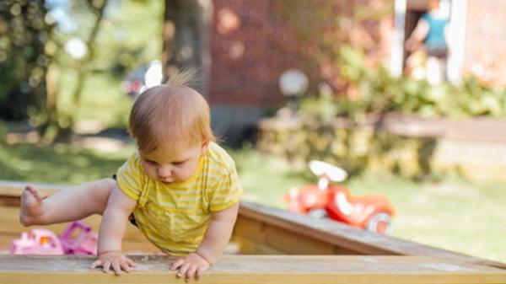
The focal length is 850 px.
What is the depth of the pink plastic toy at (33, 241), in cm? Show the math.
Opposite edges: (9, 248), (63, 248)
Physical size ≈ 22.1 cm
Size in the image = 63 - 9 = 54 px
Depth = focal length * physical size / size in the image = 850 * 22.1 / 54 = 347.9 cm
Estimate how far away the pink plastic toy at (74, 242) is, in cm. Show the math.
Opposite edges: (59, 237), (97, 237)
Physical size ≈ 15.9 cm
Size in the image = 97 - 59 = 38 px
Depth = focal length * physical size / size in the image = 850 * 15.9 / 38 = 355.7 cm
